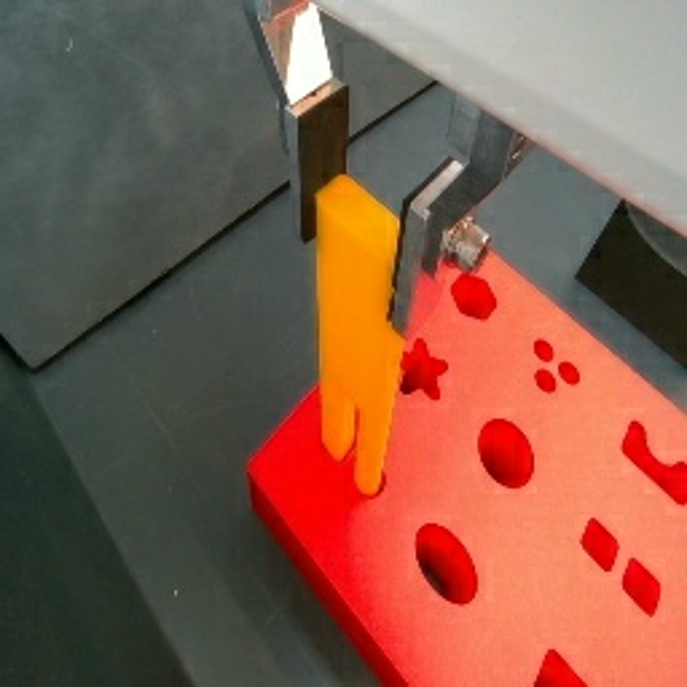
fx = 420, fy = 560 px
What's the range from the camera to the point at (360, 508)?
about 0.238 meters

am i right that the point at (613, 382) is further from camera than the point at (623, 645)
yes

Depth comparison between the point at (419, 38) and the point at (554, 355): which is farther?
the point at (554, 355)

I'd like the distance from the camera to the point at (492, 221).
about 0.436 meters

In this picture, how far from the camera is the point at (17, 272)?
about 0.294 meters

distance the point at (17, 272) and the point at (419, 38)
about 0.325 meters

